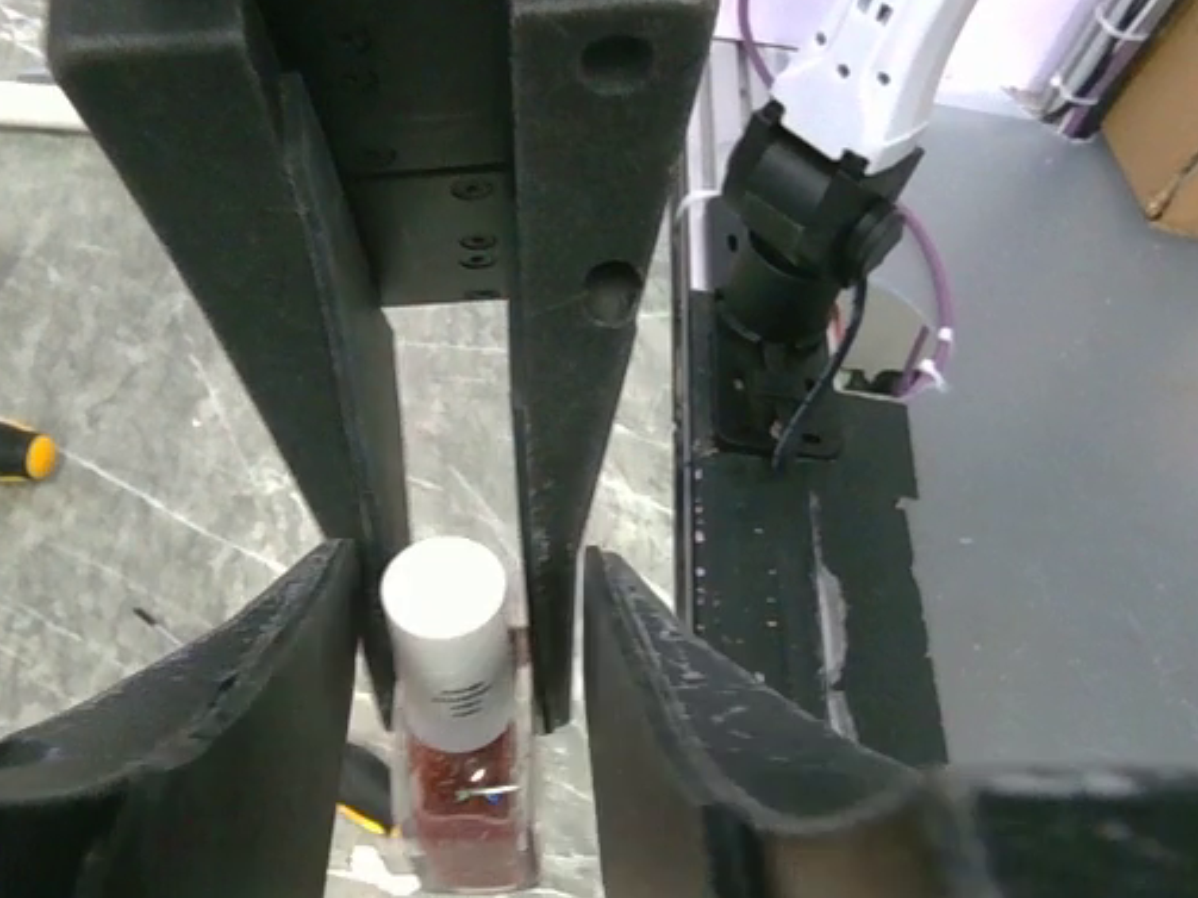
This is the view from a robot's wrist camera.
1. Tell me whether the bottle @ <463, 727> needs to go down or up in the image to reach the white cap @ <444, 591>.
(1) down (2) up
2
2. Is the bottle @ <463, 727> too wide to be grasped by fingers that can open only to 40 mm?
(1) No (2) Yes
1
3. Does the white cap @ <444, 591> measure more than 30 mm in width?
(1) Yes (2) No
2
